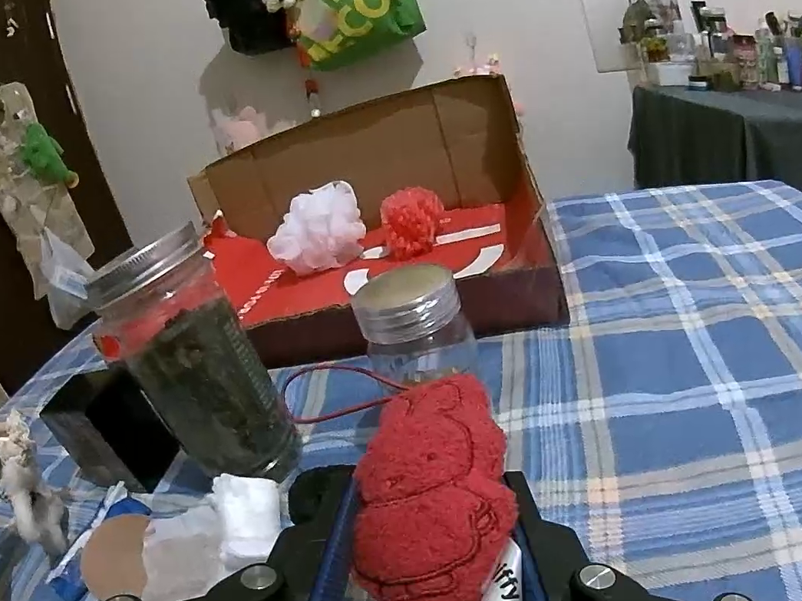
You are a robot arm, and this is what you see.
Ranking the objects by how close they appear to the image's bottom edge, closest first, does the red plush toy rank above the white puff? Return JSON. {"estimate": "yes"}
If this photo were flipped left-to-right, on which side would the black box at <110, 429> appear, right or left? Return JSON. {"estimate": "right"}
